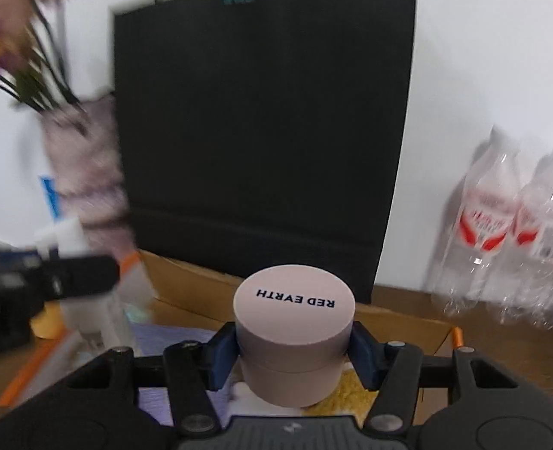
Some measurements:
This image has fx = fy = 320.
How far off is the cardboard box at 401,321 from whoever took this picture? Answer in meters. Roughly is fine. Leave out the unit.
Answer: 0.25
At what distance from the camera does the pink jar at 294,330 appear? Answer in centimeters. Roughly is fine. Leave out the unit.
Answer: 11
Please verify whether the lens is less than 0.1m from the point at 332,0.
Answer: no
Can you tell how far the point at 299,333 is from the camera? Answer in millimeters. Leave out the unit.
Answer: 112
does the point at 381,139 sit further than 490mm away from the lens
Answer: no
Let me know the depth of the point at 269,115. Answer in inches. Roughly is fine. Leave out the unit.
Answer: 9
